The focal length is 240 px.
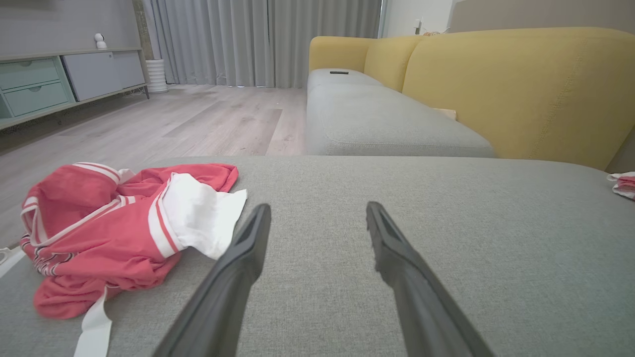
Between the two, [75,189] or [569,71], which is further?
[569,71]

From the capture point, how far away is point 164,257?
21.5 cm

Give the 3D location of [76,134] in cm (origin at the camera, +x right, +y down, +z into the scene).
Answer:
(-168.3, -38.1, 161.3)

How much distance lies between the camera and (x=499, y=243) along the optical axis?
0.904ft

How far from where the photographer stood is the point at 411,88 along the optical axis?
59.33 inches

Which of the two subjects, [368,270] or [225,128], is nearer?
[368,270]

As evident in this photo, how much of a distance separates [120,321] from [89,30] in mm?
3317

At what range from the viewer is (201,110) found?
7.542ft

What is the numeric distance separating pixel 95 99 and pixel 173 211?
96.87 inches

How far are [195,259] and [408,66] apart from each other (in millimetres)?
1749

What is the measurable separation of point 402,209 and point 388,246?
258 mm

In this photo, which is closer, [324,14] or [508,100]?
[508,100]

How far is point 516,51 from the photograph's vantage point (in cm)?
73.3

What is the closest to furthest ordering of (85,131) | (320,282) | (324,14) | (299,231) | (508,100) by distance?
(320,282) → (299,231) → (508,100) → (85,131) → (324,14)

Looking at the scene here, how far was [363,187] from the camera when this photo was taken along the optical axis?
371mm

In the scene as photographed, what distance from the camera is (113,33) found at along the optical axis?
2.52m

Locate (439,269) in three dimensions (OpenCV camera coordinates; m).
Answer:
(0.124, 0.082, 0.244)

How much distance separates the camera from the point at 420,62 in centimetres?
139.1

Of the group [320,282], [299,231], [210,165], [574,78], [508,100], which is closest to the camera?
[320,282]

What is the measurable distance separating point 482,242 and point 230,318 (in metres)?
0.30

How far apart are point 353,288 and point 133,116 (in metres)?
2.54

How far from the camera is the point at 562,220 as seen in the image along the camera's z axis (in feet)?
1.04

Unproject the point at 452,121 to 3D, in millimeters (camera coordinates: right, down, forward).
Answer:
(504, -251, 892)
